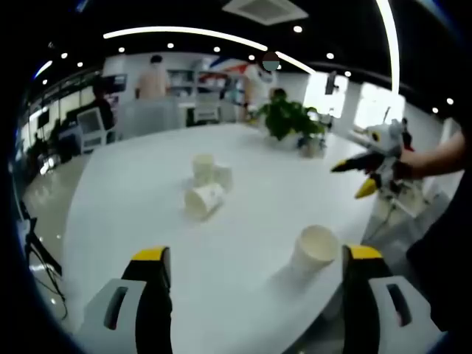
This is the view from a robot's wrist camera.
Work out how far the paper cup near (202, 200) is from the plant near (285, 116).
Options: 1.140 m | 0.582 m
-> 0.582 m
I'd like to know the width of the paper cup near (202, 200).
Options: 0.062 m | 0.009 m | 0.017 m | 0.032 m
-> 0.062 m
Distance of the paper cup near (202, 200) from the lens?
Options: 0.335 m | 0.496 m
-> 0.335 m
